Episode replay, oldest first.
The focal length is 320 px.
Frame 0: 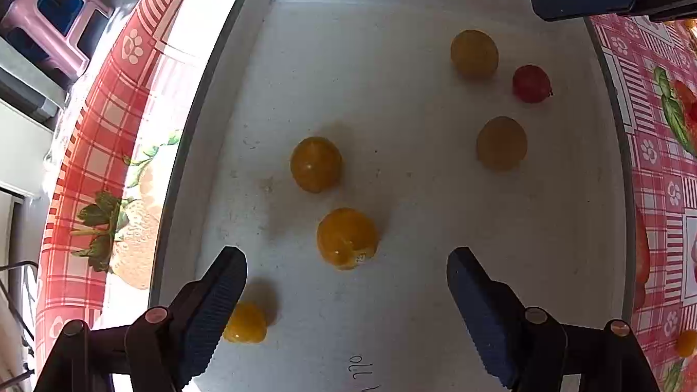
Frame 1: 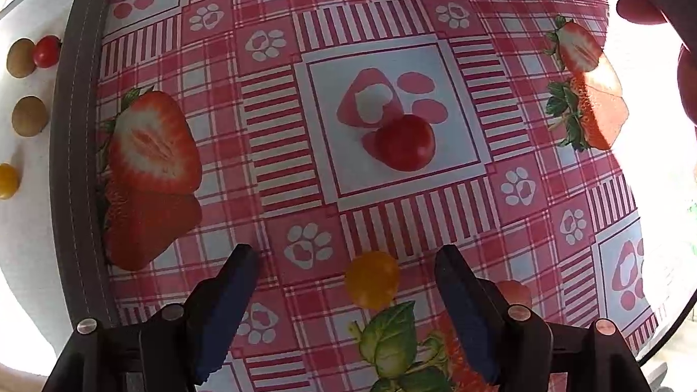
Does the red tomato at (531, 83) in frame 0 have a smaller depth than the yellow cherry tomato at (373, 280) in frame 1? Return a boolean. false
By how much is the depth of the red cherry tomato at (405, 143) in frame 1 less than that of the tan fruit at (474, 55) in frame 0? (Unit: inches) 1.0 inches
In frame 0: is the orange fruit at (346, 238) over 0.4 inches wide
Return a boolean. true
